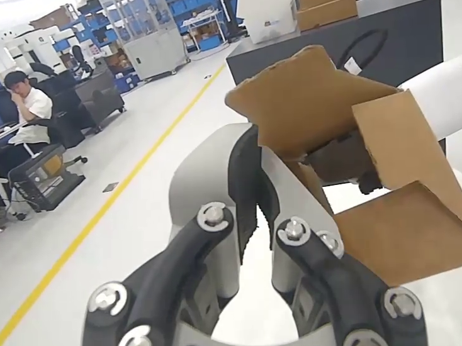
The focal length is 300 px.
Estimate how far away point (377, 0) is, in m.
1.13
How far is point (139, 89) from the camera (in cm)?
563.6
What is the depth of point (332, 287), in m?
0.07
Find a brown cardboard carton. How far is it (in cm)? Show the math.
Location: (343, 9)
Endpoints: (297, 22), (356, 5)
Apparent size = √((356 - 297)² + (22 - 5)²) = 61 px
True size ≈ 20.8 cm
Distance from the camera = focal length × true size / apparent size = 300 × 20.8 / 61 = 102.3 cm
